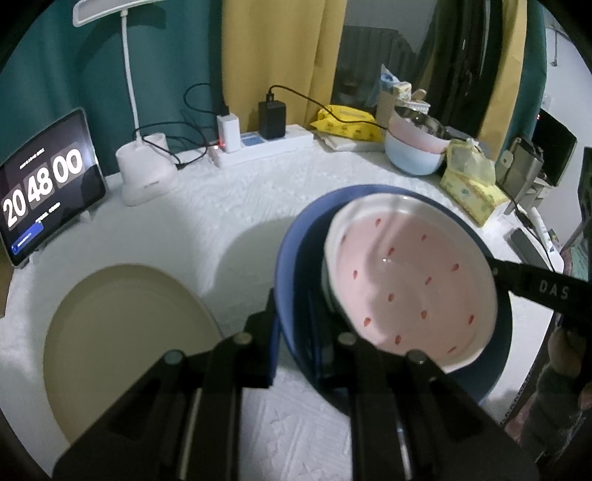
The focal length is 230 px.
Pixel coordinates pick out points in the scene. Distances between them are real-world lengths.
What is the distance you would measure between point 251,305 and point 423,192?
0.326 meters

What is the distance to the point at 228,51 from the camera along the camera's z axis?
265 millimetres

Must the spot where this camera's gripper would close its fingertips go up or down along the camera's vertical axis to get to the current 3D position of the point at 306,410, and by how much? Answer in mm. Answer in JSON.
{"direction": "down", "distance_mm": 98}

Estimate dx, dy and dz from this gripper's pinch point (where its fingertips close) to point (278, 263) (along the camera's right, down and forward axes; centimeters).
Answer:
(-0.7, -2.3, -1.9)

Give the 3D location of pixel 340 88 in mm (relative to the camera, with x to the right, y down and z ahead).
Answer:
(159, -522, 652)

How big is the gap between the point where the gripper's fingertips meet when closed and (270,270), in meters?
0.101

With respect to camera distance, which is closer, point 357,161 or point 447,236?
point 447,236

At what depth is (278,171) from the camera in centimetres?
35.2

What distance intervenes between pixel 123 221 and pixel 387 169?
0.445 meters

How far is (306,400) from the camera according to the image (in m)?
0.145

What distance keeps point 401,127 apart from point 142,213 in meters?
0.419

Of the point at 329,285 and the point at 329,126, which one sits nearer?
the point at 329,285

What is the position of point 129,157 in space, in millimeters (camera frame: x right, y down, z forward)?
(-257, -127, 268)

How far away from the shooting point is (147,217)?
0.881 feet

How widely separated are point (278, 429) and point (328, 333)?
0.390 feet

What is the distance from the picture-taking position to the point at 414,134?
0.295 meters

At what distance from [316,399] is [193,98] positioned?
47.0 centimetres

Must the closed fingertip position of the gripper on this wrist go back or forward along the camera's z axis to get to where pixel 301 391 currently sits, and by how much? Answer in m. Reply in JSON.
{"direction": "forward", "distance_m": 0.020}

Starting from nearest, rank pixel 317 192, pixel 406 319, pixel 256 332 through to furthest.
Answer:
pixel 256 332
pixel 406 319
pixel 317 192

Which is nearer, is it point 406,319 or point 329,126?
point 406,319

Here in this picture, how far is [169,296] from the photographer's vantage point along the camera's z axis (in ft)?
0.553

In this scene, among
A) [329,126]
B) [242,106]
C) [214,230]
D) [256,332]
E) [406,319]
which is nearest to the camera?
[256,332]

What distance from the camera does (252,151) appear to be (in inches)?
14.37

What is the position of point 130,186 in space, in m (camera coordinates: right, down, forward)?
(-0.271, -0.086, 0.296)

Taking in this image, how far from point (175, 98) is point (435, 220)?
42.4 cm

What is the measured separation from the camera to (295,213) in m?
0.288

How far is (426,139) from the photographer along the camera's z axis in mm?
288
